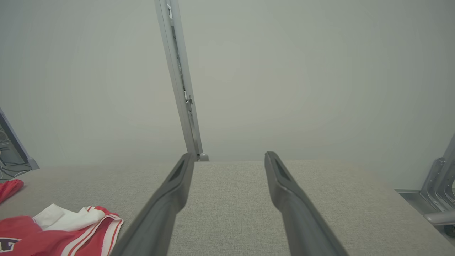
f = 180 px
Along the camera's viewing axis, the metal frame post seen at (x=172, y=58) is 63.5 cm out.
